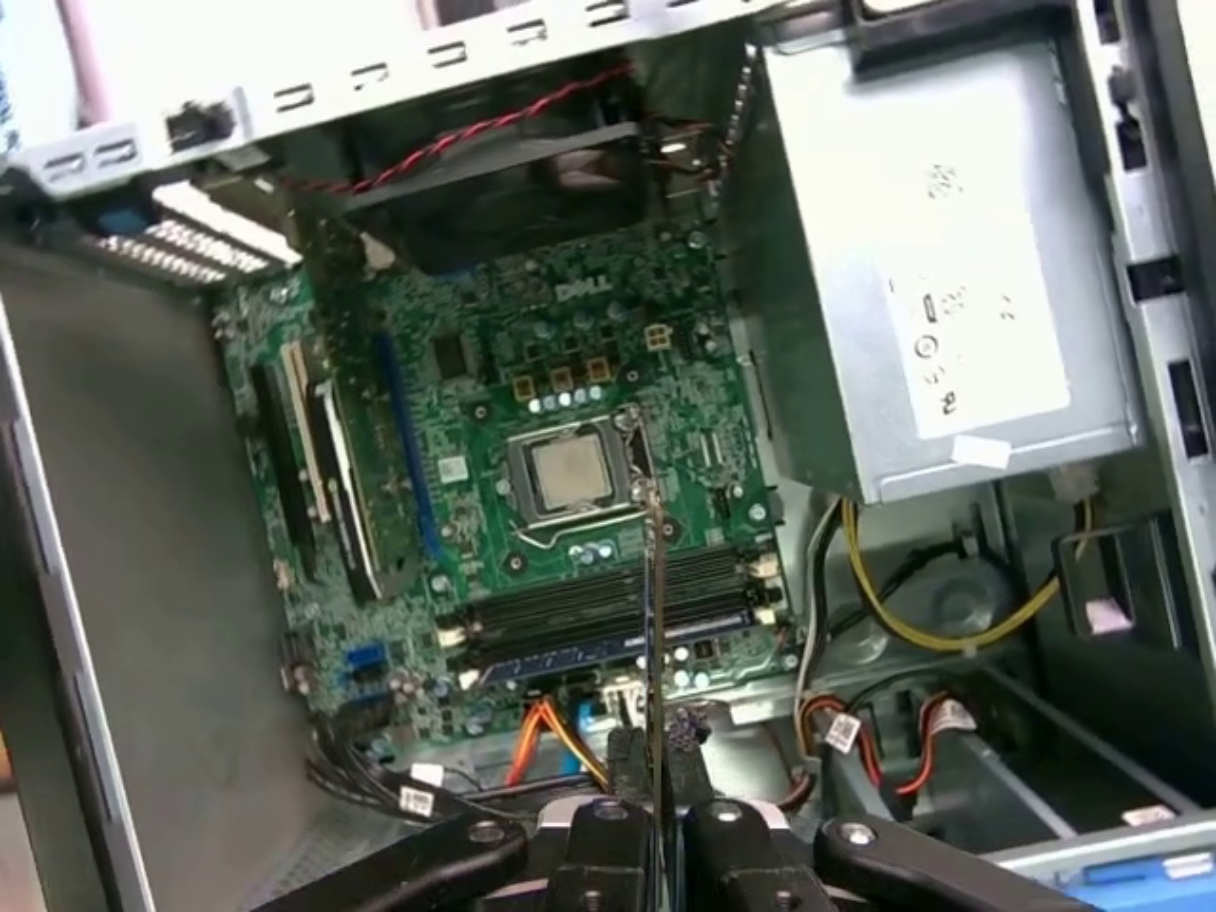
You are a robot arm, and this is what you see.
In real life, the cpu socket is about 7 cm long.
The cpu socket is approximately 5 cm in width.
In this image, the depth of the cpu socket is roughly 36 cm.
